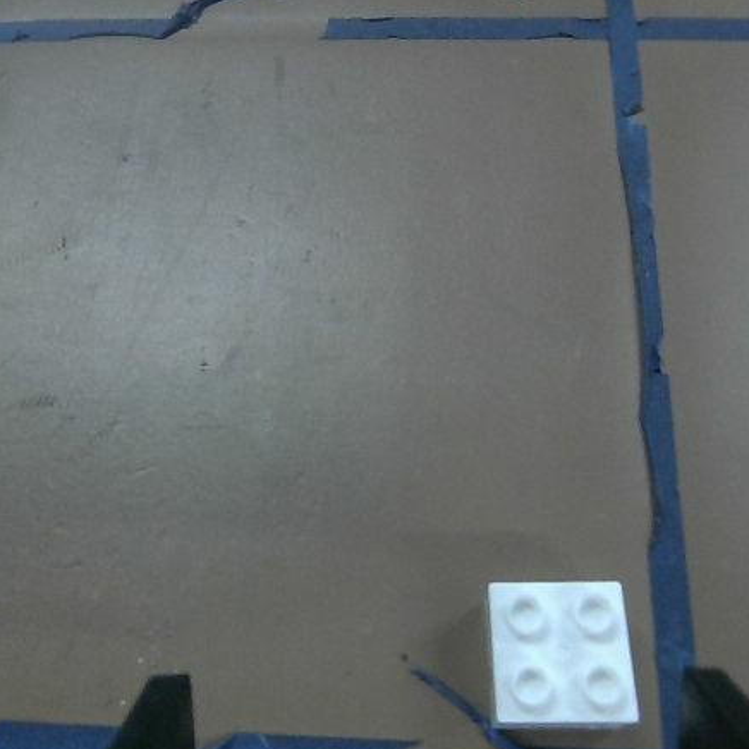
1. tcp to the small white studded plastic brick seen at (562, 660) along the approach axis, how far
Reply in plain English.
About 0.9 in.
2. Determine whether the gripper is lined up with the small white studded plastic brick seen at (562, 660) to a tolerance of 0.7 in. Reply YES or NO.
NO
